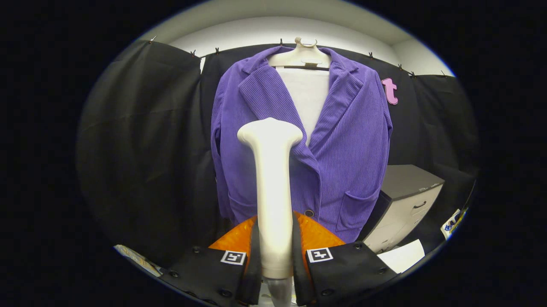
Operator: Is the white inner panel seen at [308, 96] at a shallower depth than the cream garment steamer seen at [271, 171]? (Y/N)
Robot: N
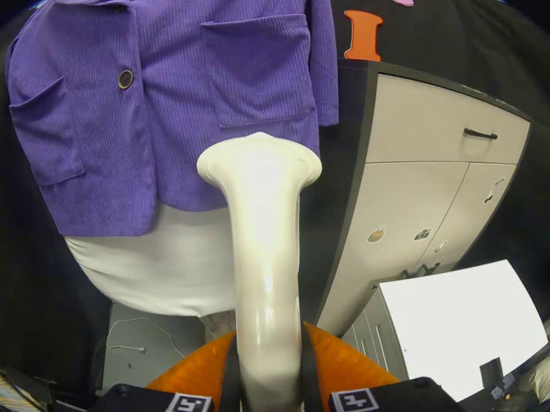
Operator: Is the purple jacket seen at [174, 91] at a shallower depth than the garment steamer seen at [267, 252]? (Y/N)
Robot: N
